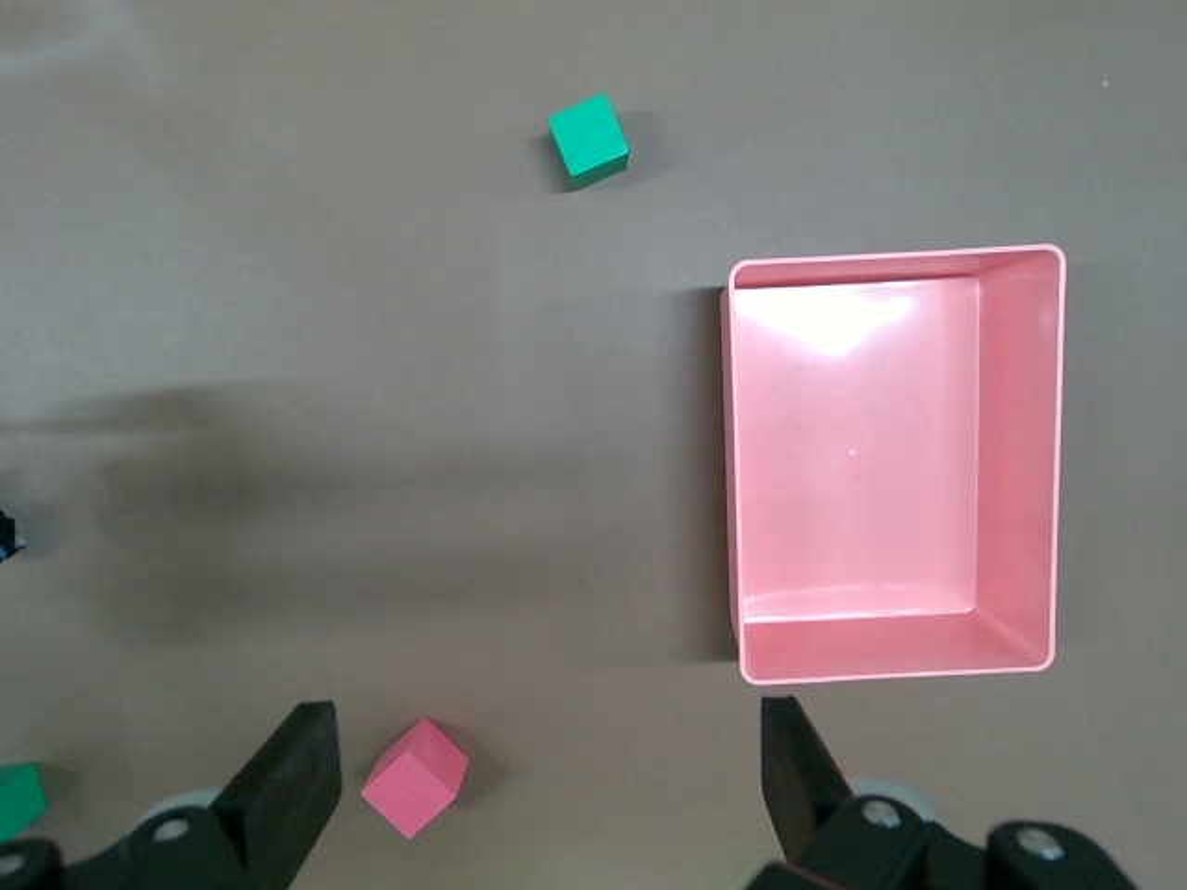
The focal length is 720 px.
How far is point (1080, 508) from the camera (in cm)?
63.1
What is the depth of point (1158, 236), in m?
0.599
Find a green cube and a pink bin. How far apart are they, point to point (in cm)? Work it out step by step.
Green cube: pixel (590, 143), depth: about 56.4 cm
Pink bin: pixel (896, 379), depth: about 62.0 cm
Difference across the image: about 32.0 cm
Depth difference = 62.0 - 56.4 = 5.6 cm
Total distance = sqrt(difference across the image^2 + depth difference^2) = sqrt(32.0^2 + 5.6^2) = 32.5 cm
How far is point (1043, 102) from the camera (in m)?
0.587
